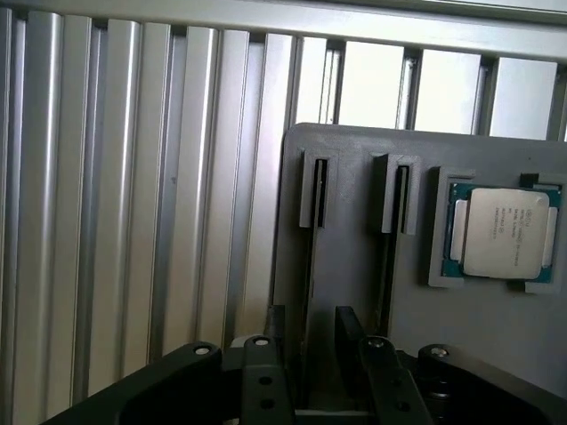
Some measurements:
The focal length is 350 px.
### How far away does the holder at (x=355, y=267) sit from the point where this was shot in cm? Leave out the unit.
17.7

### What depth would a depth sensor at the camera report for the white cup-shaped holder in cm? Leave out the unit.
Not visible.

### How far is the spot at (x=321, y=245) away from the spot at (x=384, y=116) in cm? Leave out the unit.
7.4

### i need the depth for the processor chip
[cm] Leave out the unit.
16.2

